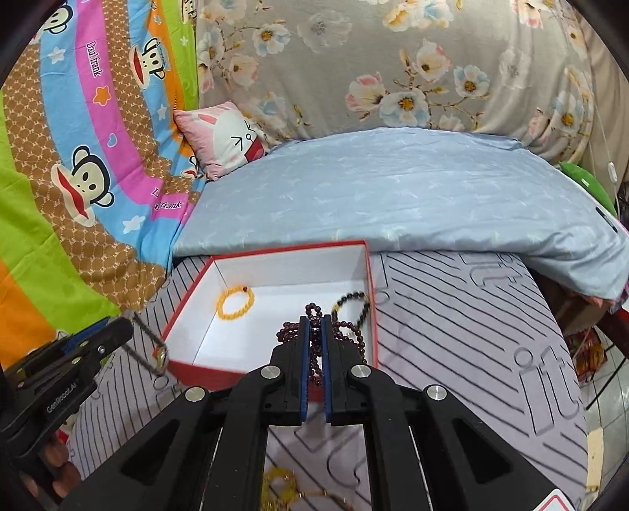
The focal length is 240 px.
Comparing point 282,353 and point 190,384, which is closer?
point 282,353

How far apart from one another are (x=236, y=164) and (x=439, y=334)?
0.93 metres

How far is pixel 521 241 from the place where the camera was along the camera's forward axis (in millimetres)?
294

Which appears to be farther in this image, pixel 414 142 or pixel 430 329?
pixel 414 142

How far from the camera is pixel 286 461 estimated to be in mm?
165

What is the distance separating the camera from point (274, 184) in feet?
2.08

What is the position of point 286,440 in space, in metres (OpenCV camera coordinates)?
(-0.027, 0.164, 0.183)

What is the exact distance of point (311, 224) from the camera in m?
0.42

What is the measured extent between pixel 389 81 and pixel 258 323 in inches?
39.69

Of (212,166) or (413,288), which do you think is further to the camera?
(212,166)

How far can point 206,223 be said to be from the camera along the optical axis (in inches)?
20.40

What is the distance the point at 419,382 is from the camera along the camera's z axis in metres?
0.20

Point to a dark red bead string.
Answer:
(361, 339)

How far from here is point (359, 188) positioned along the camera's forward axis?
0.52 m

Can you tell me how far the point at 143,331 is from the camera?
32.2cm

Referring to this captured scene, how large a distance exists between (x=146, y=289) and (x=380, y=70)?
1077 millimetres

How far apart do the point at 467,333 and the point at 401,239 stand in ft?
0.57

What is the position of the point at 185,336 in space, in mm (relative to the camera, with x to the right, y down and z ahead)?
(-163, 90, 264)
